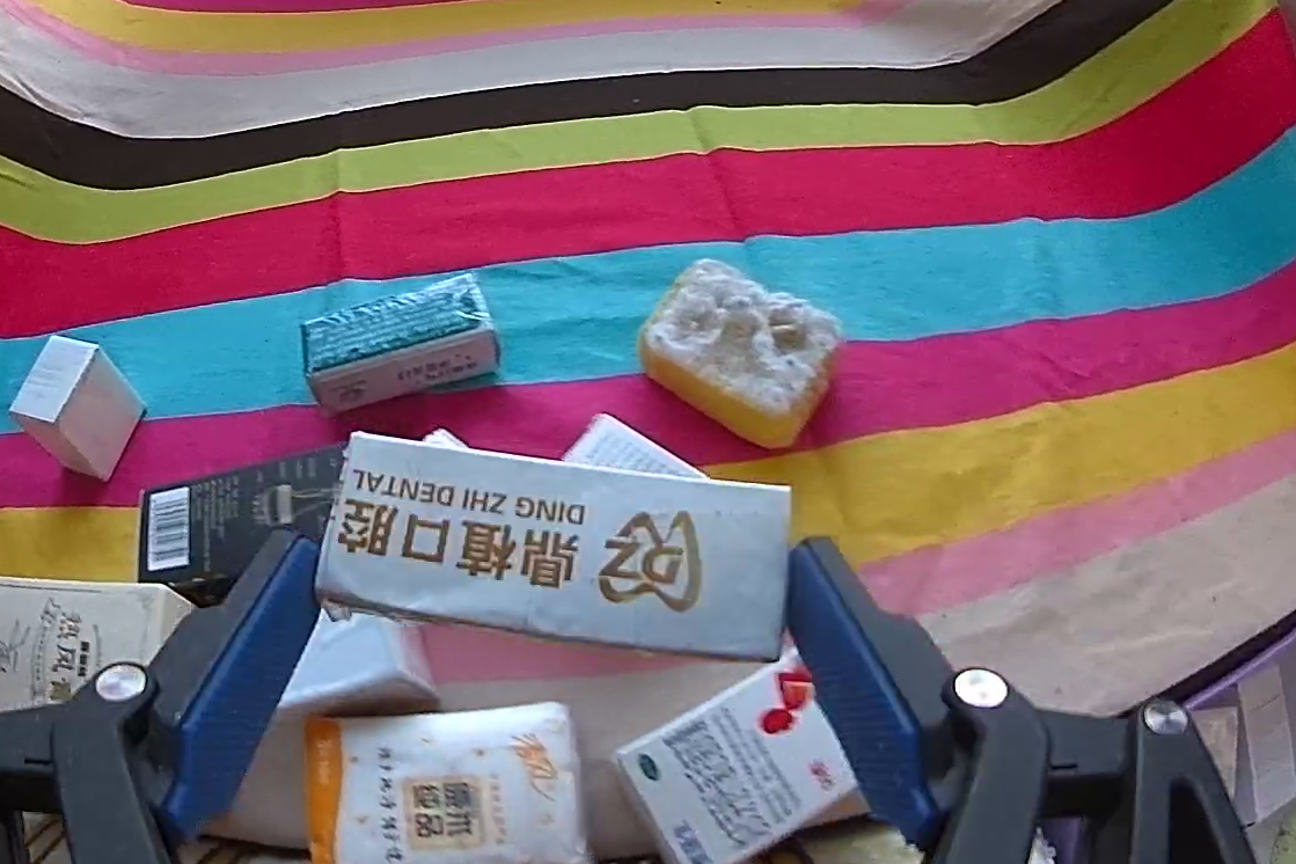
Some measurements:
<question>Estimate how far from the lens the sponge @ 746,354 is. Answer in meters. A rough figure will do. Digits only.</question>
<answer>0.23</answer>
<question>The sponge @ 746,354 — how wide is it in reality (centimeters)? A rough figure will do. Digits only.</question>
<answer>6</answer>
